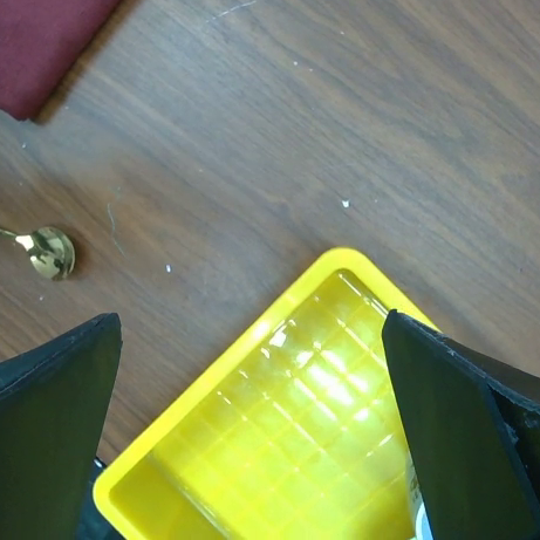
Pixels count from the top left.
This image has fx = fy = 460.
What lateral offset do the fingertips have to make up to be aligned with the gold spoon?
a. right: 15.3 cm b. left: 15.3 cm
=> b
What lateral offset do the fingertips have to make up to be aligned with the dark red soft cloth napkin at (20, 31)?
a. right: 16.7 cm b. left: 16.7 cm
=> b
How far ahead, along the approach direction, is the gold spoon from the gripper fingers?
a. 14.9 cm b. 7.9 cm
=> a
